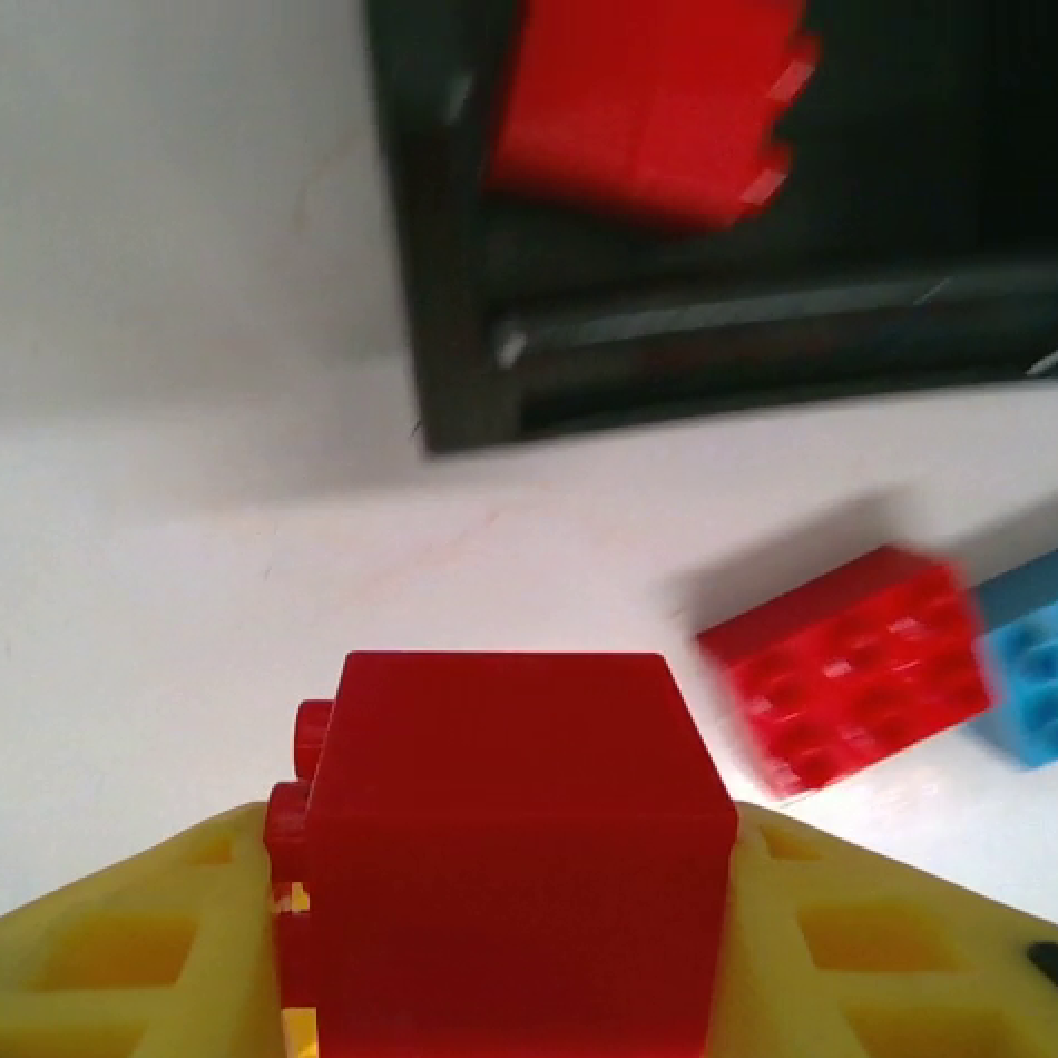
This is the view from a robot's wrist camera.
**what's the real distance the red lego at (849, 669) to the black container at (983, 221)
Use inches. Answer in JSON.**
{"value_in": 3.5}

